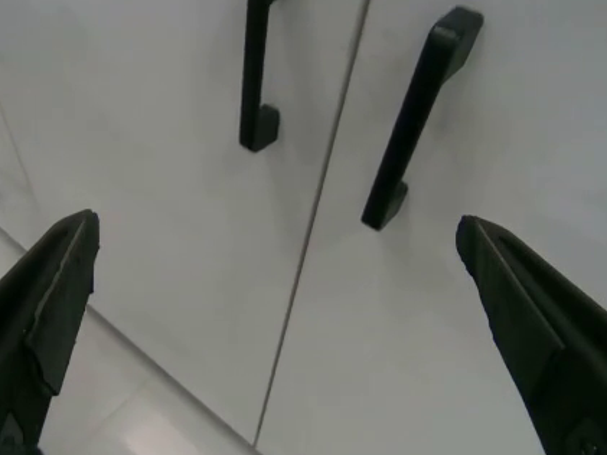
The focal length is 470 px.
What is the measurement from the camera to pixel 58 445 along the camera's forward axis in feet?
2.110

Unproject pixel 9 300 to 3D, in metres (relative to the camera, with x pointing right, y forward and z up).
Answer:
(-0.056, 0.083, -0.014)

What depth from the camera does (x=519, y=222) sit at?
0.208 metres

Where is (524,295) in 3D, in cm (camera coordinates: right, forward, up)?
(4.4, 10.0, -1.4)

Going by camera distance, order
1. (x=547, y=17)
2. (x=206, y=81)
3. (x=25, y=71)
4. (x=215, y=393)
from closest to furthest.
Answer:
1. (x=547, y=17)
2. (x=206, y=81)
3. (x=25, y=71)
4. (x=215, y=393)

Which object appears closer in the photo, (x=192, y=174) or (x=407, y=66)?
(x=407, y=66)

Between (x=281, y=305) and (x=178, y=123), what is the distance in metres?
0.148

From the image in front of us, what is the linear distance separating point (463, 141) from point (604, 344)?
12.8cm

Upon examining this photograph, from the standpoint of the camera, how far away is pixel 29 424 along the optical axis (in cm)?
8.0

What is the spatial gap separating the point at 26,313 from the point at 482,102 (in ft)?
0.568

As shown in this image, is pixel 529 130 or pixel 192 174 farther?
pixel 192 174

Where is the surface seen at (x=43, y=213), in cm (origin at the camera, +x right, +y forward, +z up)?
(-31.4, 53.5, 1.7)

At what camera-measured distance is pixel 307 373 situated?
37.4cm

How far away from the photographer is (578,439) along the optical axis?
8.6 cm

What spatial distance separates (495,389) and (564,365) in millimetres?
199

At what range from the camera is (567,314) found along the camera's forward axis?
0.095 metres

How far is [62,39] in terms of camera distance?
0.325 metres

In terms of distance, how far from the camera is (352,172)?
0.244 meters

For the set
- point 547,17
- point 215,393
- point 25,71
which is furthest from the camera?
point 215,393

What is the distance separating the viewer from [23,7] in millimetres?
331

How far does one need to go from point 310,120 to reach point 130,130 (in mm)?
162

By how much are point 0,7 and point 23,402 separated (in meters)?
0.390

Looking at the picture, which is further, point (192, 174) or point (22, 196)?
point (22, 196)
